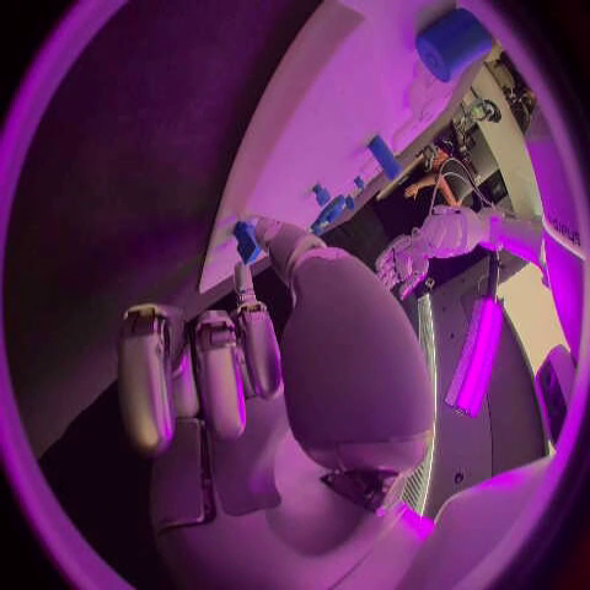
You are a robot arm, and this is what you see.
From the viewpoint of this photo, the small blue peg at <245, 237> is 118 millimetres away.
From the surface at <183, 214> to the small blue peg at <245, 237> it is 47 millimetres.
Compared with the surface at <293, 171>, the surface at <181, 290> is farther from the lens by 55 millimetres.
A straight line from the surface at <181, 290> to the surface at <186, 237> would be 72 millimetres long.
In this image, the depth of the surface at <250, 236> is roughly 116 millimetres.
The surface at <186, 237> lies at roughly 100 millimetres from the camera.
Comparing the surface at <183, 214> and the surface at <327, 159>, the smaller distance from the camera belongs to the surface at <183, 214>.
